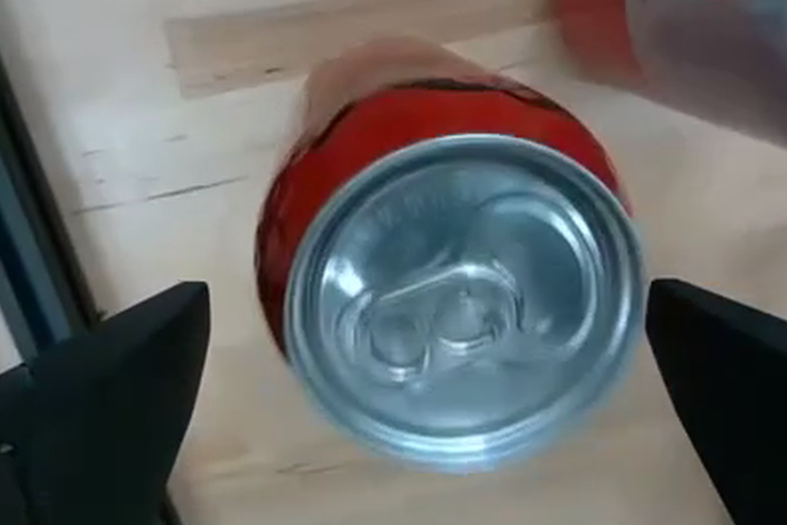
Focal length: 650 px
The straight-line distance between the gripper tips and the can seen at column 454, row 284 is 0.6 in.
